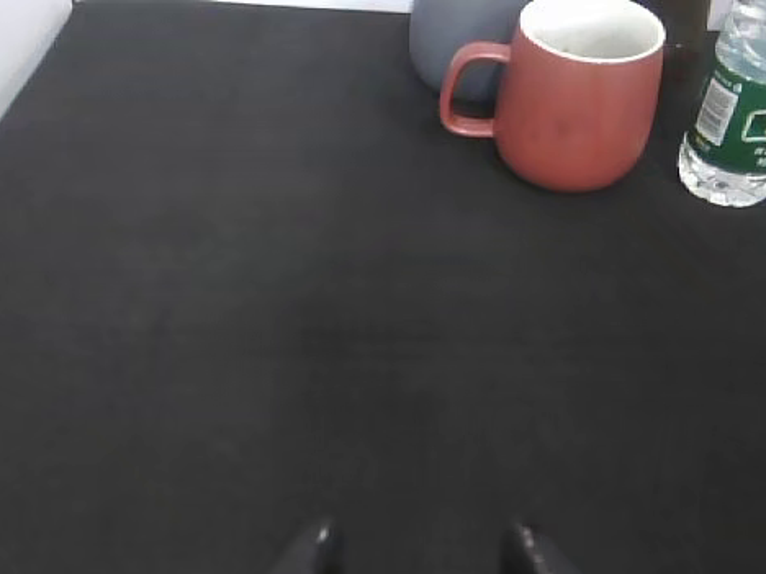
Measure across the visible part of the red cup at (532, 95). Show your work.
Actual span ≈ 12.1 cm
Opposite edges: (441, 95), (657, 95)
Span in the image = 657 - 441 = 216 px
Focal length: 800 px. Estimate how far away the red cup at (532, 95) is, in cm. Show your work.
Depth = focal length × actual span / span in the image = 800 × 12.1 / 216 = 44.8 cm
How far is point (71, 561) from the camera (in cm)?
30.1
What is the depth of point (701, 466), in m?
0.34
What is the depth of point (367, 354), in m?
0.37
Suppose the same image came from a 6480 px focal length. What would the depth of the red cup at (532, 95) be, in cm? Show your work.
Depth = focal length × actual span / span in the image = 6480 × 12.1 / 216 = 363.0 cm
